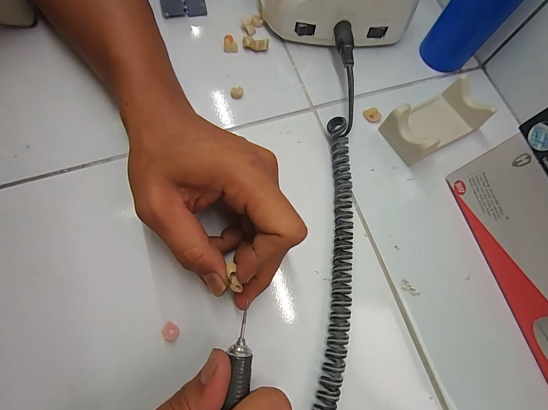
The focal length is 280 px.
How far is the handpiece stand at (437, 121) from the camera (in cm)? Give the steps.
Endpoints: (399, 156), (491, 106)
Physical size ~ 9.4 cm
Size in the image = sqrt((491 - 399)**2 + (156 - 106)**2) = 105 px
Depth = focal length * physical size / size in the image = 280 * 9.4 / 105 = 25.1 cm
